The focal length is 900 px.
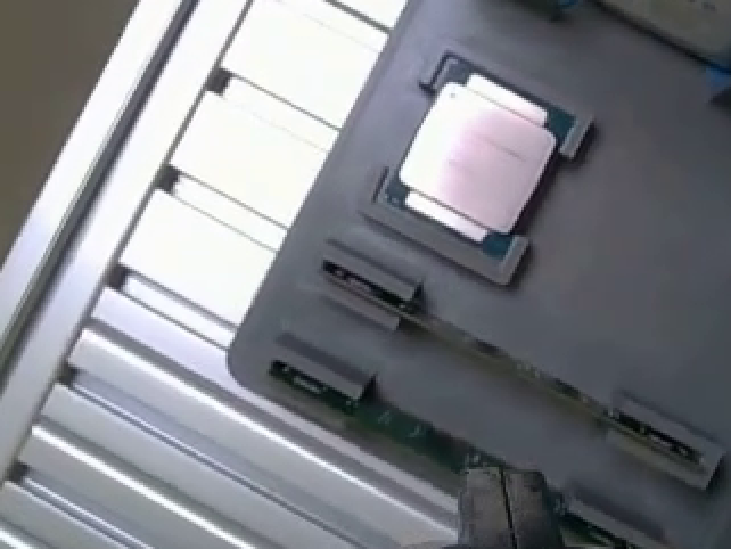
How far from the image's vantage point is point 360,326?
31.0 centimetres

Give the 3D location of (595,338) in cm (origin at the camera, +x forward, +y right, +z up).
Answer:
(30.1, 7.8, -2.2)

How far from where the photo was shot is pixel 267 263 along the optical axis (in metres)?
0.323

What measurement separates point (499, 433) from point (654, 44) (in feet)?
0.469

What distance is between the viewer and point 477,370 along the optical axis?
1.005 ft

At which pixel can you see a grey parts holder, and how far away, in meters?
(686, 304), 0.297 meters

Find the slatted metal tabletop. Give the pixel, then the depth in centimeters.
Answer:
(231,169), 32.5 centimeters

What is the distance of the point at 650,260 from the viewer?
298mm

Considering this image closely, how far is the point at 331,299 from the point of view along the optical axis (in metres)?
0.311

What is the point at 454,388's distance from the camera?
0.307 meters

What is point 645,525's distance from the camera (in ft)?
0.980

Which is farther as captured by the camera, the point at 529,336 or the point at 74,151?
the point at 74,151

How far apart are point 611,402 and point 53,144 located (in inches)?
42.43

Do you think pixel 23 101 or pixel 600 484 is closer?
pixel 600 484

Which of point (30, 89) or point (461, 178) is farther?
point (30, 89)

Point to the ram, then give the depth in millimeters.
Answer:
(511, 374), 305 millimeters

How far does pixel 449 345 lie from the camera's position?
307 millimetres

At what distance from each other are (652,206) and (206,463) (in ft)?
0.599

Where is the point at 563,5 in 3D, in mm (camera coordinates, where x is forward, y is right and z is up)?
(298, 67, 91)

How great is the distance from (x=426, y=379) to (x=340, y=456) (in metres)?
0.044

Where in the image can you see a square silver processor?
[481,165]
